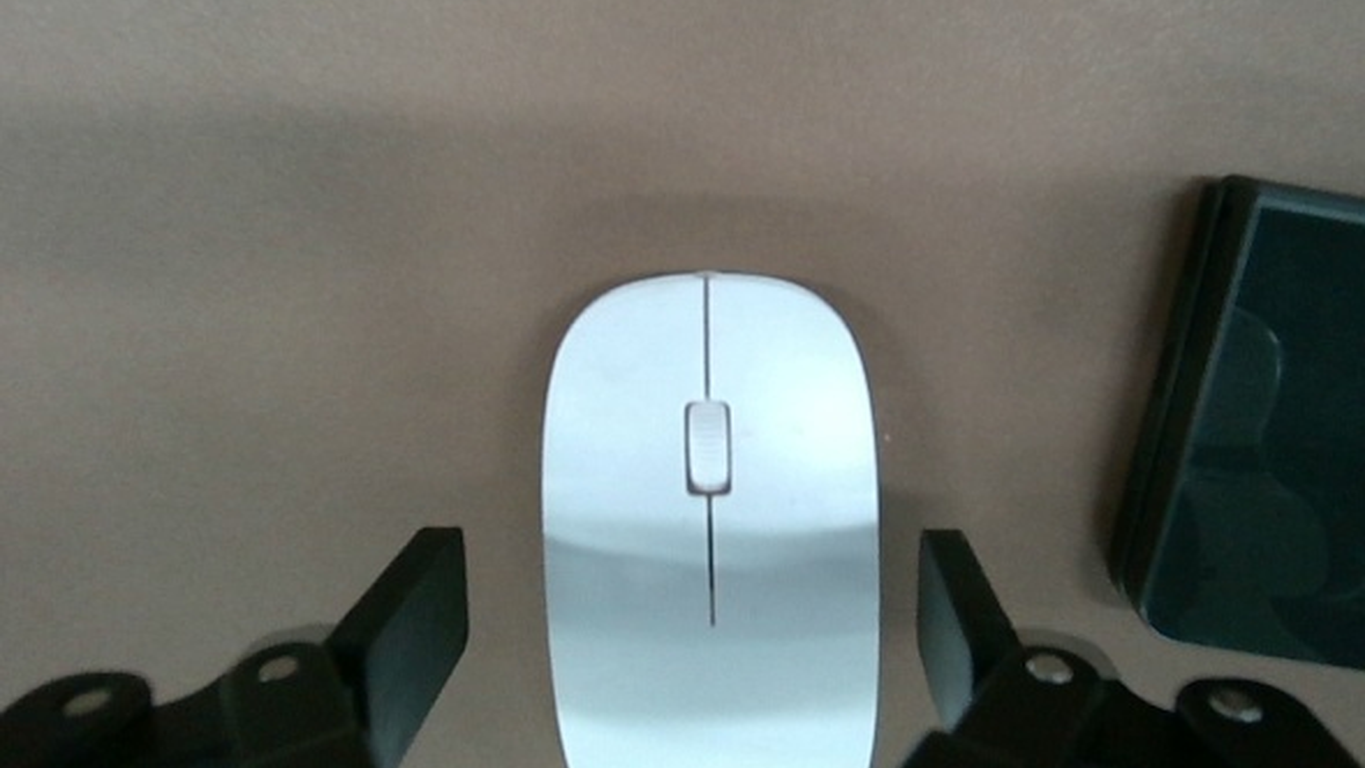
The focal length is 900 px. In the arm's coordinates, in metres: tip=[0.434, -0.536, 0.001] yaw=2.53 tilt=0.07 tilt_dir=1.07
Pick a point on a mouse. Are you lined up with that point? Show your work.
Mouse: pixel (711, 540)
Where the gripper would land: (691, 598)
Offset right in the picture ≈ 0.005 m
Offset up in the picture ≈ 0.019 m
Picture right, in the arm's axes = (cos(yaw), sin(yaw)) = (cos(2.53), sin(2.53)) = (-0.819, 0.574)
Picture up, in the arm's axes = (-sin(yaw), cos(yaw)) = (-0.574, -0.819)
Move = offset right · picture right + offset up · picture up = 0.005 · (-0.819, 0.574) + 0.019 · (-0.574, -0.819) = (-0.015, -0.013) m
Target = tip + move = (0.434, -0.536) + (-0.015, -0.013) = (0.419, -0.549) m
Length of the move = √((-0.015)² + (-0.013)²) = 0.01985 m
Lined up (within 0.02 m)? 0.01985 < 0.02, so yes
